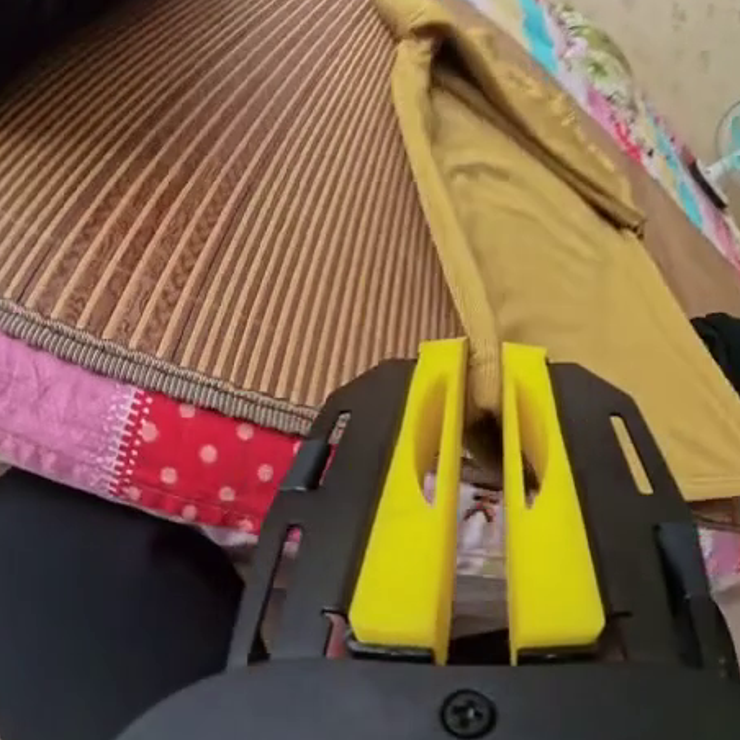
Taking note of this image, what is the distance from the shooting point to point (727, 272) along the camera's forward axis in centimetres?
112.3

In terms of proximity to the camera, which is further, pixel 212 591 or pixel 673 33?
pixel 673 33

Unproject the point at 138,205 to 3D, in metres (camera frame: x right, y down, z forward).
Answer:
(-0.156, -0.103, 0.279)

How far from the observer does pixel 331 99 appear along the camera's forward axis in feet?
1.397

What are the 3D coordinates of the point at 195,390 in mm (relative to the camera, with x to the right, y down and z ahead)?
(-98, 11, 256)

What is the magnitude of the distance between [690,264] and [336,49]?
91.7 centimetres

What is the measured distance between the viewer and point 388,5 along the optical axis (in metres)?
0.522

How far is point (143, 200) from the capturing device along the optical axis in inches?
11.12

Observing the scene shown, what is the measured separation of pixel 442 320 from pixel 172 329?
0.690 feet

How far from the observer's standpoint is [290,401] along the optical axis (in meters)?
0.283

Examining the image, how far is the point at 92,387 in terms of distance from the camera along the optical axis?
23.3 cm

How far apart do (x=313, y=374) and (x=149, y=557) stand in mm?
149

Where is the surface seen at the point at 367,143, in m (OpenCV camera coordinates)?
(-0.011, -0.219, 0.423)

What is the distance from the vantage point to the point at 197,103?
1.103 feet

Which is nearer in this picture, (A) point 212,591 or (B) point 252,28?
(A) point 212,591

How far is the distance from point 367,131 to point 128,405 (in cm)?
33.9

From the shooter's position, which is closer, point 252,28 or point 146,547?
point 146,547

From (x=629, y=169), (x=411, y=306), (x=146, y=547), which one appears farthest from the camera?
(x=629, y=169)

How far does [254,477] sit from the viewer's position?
0.880 feet

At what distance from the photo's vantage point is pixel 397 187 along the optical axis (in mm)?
421

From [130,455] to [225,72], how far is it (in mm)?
330

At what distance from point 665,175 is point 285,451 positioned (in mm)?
1430

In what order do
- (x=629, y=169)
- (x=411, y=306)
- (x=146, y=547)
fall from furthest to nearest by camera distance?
1. (x=629, y=169)
2. (x=411, y=306)
3. (x=146, y=547)
